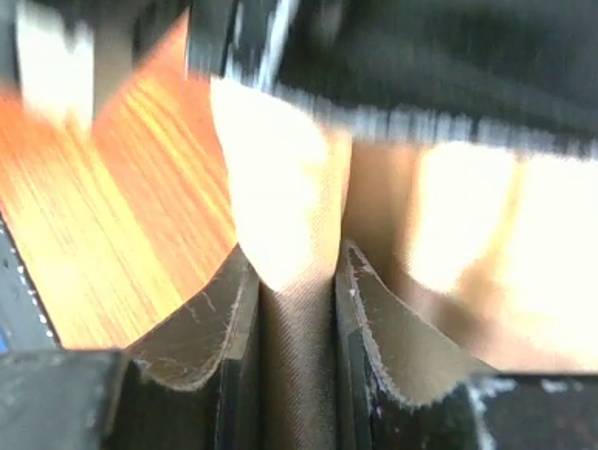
Does the surface at (425, 204) lie farther from the camera than the surface at (152, 92)? Answer yes or no. -> no
Tell me the distance between the camera and the surface at (584, 396). -> Around 3.3 cm.
Can you measure the surface at (375, 14) to the surface at (192, 356)? -> Just about 4.8 cm.
Find out if the surface at (192, 356) is farther than 10 cm from the camera
Answer yes or no. -> no
Answer this for the image: the surface at (284, 379) closer to the camera than the surface at (375, 14)? Answer yes or no. -> no
Give me the range from the camera to the surface at (485, 354). -> Around 13.4 cm.
